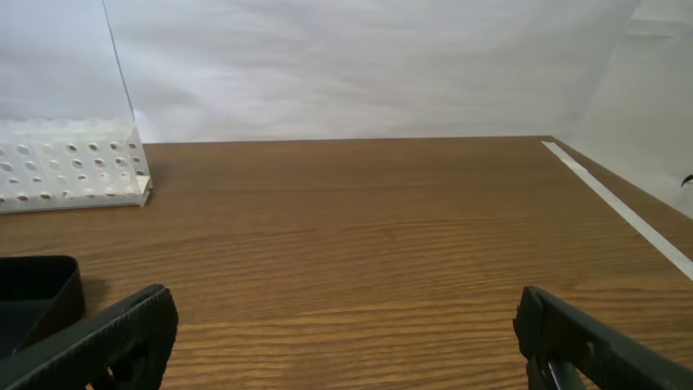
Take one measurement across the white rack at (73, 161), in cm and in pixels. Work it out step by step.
Actual span ~ 10.2 cm
Opposite edges: (74, 120), (75, 207)
Span in pixels = sqrt((75 - 74)**2 + (207 - 120)**2) = 87 px
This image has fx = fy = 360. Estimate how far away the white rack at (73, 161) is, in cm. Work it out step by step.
Depth = focal length * actual span / span in pixels = 360 * 10.2 / 87 = 42.2 cm
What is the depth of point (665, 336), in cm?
30.7
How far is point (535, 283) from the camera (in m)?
0.35
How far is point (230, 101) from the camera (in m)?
0.57
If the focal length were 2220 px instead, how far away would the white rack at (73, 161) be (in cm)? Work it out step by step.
Depth = focal length * actual span / span in pixels = 2220 * 10.2 / 87 = 260.3 cm
